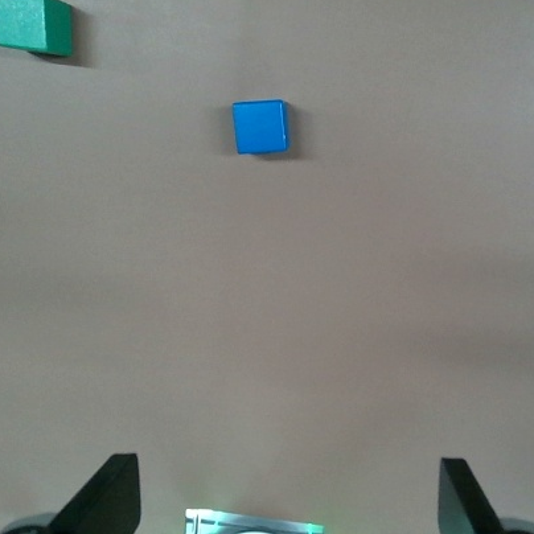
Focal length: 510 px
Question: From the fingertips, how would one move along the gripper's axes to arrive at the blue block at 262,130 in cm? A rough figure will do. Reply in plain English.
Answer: 5 cm to the left, 17 cm up and 37 cm forward to reach the blue block at 262,130.

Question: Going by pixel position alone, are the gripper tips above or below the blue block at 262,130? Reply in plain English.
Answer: In the picture, the gripper tips are below the blue block at 262,130.

